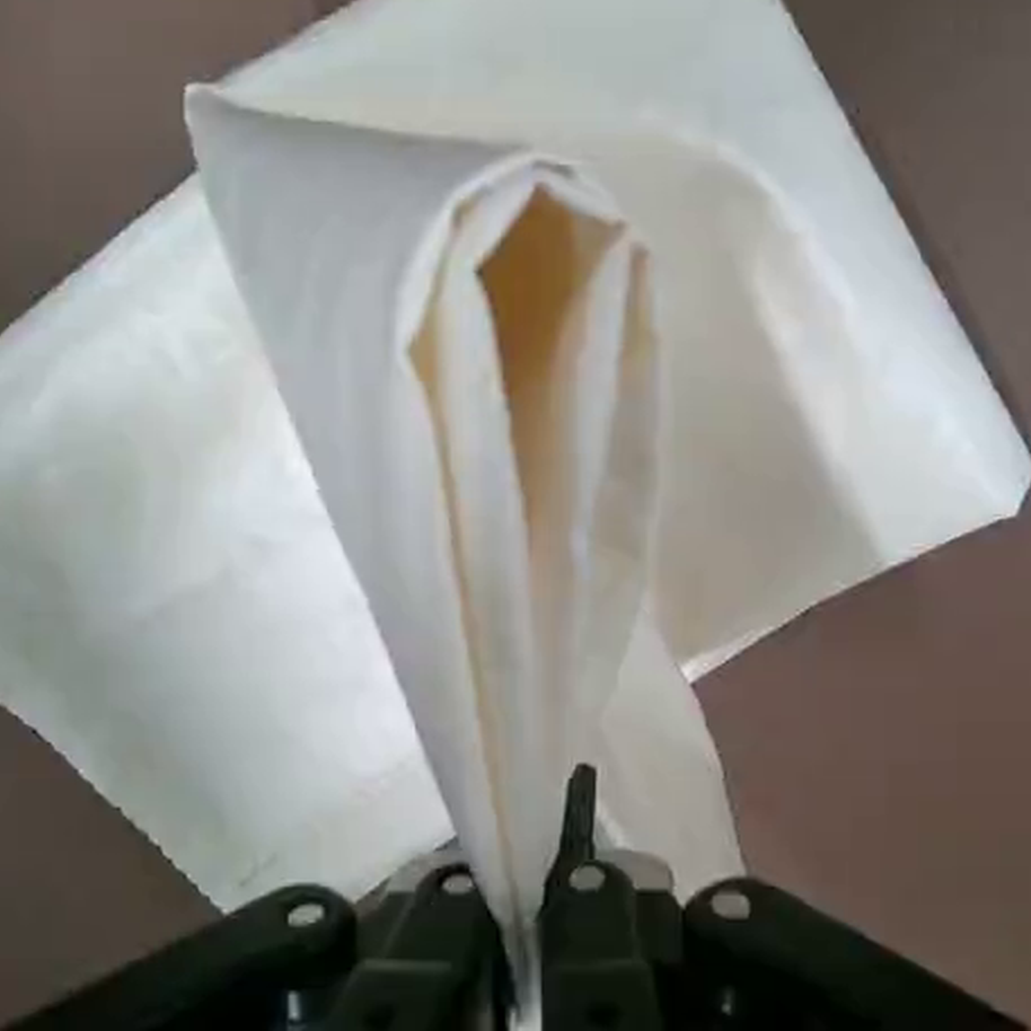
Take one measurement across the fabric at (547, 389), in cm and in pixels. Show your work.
Actual span ≈ 36.7 cm
Opposite edges: (150, 832), (822, 83)
Apparent span = √((822 − 150)² + (832 − 83)²) = 1006 px
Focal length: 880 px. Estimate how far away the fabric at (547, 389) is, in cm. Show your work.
Distance from the camera = focal length × actual span ÷ apparent span = 880 × 36.7 ÷ 1006 = 32.1 cm
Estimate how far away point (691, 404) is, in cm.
30.0
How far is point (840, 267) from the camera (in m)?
0.28
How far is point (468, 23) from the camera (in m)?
0.25
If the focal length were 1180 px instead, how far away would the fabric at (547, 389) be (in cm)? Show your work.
Distance from the camera = focal length × actual span ÷ apparent span = 1180 × 36.7 ÷ 1006 = 43.0 cm
